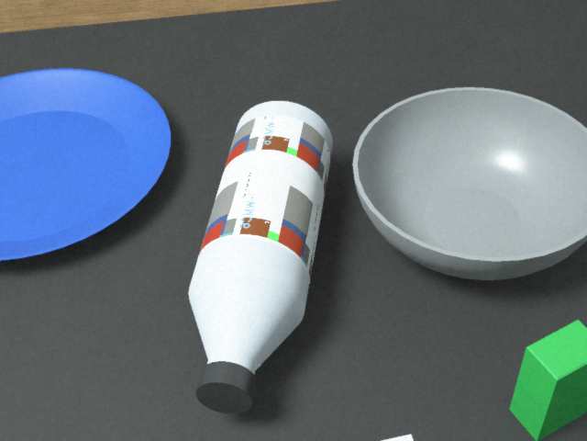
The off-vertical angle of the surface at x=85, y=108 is 66 degrees.
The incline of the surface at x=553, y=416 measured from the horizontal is 90 degrees.
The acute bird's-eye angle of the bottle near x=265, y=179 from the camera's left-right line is 82 degrees.
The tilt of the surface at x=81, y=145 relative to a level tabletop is 0 degrees.
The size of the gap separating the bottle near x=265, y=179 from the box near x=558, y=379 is 0.122 metres.
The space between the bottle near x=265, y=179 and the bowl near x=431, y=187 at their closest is 0.020 metres.
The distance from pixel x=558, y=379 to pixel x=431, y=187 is 0.204 metres.
